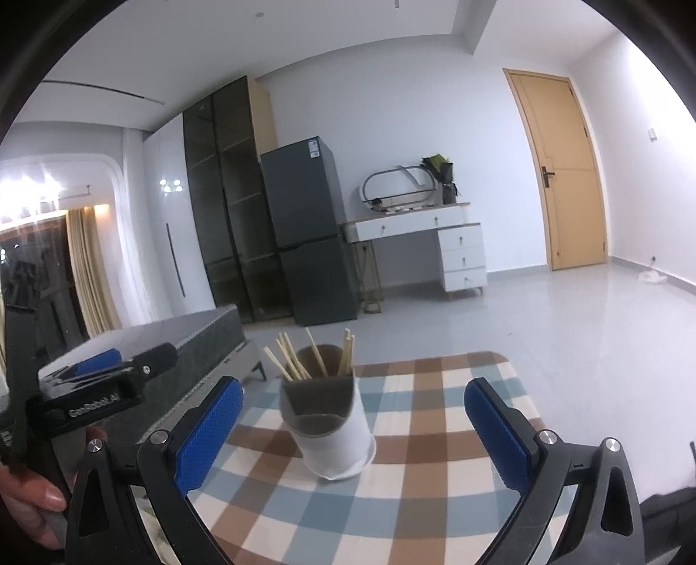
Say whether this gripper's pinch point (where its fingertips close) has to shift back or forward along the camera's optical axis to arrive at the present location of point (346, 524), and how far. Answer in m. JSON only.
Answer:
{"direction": "forward", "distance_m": 0.126}

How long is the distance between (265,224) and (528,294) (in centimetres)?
214.4

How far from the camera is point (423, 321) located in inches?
69.39

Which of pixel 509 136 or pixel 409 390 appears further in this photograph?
pixel 509 136

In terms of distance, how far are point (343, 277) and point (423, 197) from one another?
1.006 meters

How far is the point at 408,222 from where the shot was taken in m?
1.807

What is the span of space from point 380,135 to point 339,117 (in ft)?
1.429

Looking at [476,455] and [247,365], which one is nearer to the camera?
[476,455]

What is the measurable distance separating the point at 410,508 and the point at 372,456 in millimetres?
106

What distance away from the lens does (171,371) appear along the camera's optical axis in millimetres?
776

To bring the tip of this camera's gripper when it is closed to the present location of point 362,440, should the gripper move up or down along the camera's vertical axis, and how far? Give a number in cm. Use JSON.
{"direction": "down", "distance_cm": 15.8}

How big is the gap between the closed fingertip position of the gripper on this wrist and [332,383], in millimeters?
236

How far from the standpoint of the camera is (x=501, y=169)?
1974 mm

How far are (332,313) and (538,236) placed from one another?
2.080 m

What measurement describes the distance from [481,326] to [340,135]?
1.992m

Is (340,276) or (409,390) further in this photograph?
(340,276)

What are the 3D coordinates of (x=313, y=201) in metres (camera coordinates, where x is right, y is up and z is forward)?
(-0.294, 0.715, 1.805)

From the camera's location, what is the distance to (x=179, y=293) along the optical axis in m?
2.338

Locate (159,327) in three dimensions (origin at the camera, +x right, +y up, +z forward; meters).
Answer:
(-1.087, -0.146, 1.201)

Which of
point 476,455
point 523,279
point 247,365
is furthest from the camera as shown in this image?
point 523,279

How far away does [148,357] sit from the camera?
136mm

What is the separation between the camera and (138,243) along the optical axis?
205.0 cm

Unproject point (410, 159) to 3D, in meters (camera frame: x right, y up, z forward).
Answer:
(0.487, 1.254, 2.089)

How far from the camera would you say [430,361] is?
0.613 metres

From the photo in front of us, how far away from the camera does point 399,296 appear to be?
7.782ft

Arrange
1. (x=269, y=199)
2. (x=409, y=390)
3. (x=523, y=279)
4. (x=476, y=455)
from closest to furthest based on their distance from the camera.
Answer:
(x=476, y=455)
(x=409, y=390)
(x=269, y=199)
(x=523, y=279)

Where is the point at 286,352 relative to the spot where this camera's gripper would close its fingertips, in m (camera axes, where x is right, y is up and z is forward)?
(-0.101, -0.037, 0.247)
